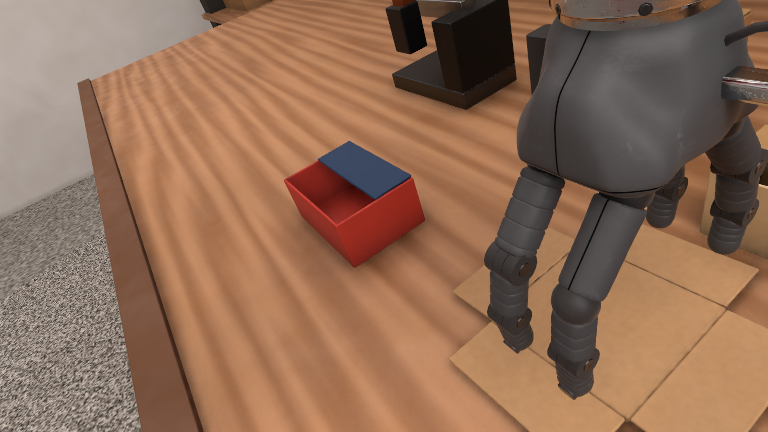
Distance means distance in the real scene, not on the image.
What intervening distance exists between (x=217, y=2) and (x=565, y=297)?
3.127m

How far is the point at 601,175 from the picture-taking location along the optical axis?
0.165 m

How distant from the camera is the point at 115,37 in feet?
10.136

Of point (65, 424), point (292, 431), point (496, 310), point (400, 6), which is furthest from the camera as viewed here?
point (65, 424)

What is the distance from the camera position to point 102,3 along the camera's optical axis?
117.42 inches

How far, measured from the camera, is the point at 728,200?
0.239 m

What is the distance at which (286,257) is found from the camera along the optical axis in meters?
0.493

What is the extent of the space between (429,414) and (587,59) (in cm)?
24.6

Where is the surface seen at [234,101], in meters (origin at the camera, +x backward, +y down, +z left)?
(-0.960, -0.239, 0.312)

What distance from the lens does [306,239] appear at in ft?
1.669

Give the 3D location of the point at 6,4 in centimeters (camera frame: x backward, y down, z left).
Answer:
(-274.2, -125.9, 224.7)

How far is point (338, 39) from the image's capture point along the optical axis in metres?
1.110

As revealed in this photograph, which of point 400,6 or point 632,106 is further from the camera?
point 400,6

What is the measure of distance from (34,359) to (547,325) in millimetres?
2215

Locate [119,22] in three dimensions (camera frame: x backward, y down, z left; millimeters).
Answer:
(-3069, -1289, 1762)

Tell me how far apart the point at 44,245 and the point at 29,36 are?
132.2cm

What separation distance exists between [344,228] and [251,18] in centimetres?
148.4

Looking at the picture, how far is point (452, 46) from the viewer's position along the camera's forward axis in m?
0.591

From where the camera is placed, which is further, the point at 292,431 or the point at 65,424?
the point at 65,424

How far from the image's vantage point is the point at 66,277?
2293 mm

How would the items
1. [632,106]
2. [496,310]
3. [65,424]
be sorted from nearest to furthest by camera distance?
[632,106] < [496,310] < [65,424]

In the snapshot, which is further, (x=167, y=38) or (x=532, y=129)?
(x=167, y=38)

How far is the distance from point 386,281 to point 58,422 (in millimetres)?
1705
